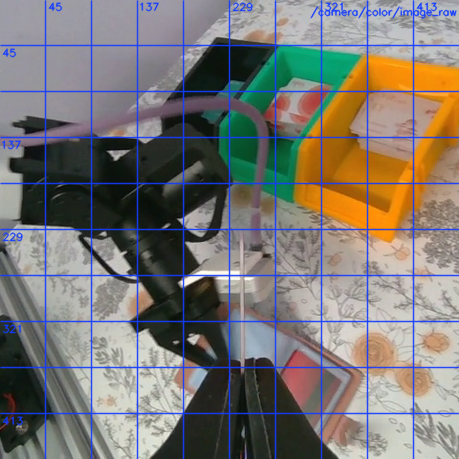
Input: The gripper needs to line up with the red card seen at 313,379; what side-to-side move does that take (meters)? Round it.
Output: right 0.06
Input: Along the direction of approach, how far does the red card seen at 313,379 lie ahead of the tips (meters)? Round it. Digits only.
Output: 0.23
